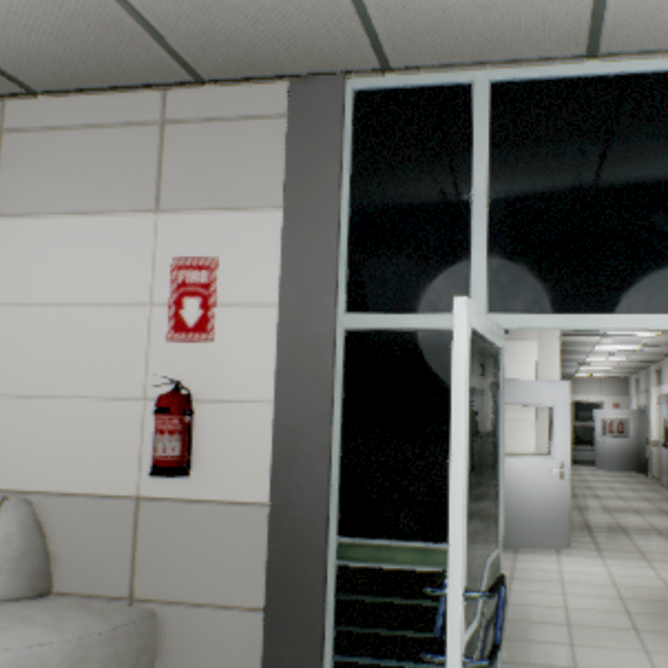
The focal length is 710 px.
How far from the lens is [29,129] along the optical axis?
13.8 feet

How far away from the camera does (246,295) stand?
12.1 ft

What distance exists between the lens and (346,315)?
11.6ft

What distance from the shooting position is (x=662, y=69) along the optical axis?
3.25 meters

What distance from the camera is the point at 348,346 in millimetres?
3543

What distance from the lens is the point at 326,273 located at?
3.56 meters

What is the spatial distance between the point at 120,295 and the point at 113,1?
1.44 m

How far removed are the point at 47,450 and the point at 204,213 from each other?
4.92 ft

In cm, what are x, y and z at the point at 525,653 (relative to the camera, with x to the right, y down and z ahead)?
(130, 215, 463)

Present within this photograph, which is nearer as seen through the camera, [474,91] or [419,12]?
[419,12]

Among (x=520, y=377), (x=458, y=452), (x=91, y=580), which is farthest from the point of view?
(x=520, y=377)

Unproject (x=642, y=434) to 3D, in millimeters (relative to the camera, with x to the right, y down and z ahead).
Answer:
(10074, 3274, 21986)

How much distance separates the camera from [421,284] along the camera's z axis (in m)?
3.47

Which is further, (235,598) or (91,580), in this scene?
(91,580)

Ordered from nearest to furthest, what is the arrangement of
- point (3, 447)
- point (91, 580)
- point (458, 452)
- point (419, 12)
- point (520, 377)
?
point (458, 452) < point (419, 12) < point (91, 580) < point (3, 447) < point (520, 377)

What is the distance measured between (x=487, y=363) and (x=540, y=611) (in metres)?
3.60

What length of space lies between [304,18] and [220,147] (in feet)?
3.00

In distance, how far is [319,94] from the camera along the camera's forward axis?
12.1ft

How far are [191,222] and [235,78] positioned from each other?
2.57 feet

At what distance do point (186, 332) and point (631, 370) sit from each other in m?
20.9

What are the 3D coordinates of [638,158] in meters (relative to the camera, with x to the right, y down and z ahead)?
(1.46, -0.84, 3.25)

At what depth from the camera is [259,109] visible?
3806 millimetres

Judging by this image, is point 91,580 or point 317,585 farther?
point 91,580
